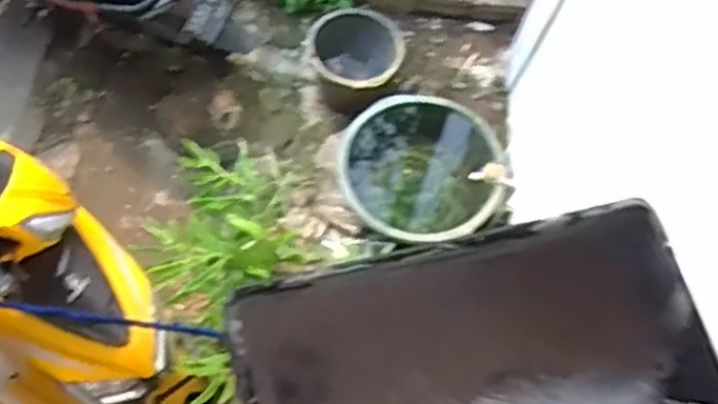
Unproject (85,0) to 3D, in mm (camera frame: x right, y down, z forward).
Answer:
(-983, -724, 2563)

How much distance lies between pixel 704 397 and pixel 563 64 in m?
2.424

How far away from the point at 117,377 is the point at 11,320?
0.442m

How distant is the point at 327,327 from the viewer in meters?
0.471

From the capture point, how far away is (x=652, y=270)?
503 mm

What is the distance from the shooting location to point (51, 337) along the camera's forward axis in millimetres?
1687

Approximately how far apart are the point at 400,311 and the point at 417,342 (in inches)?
0.89

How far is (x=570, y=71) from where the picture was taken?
2783mm

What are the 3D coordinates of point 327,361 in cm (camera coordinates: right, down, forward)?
(-2.2, 9.8, 47.3)

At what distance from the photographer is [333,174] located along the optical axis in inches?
112.82

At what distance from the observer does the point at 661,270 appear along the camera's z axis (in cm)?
49.9

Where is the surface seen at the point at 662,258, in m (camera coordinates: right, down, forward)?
(0.179, 0.033, 0.499)

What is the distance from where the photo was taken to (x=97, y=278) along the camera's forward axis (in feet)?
6.035

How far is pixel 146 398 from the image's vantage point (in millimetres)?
2059

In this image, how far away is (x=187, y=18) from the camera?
8.359 ft

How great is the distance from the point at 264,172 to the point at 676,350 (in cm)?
241.6
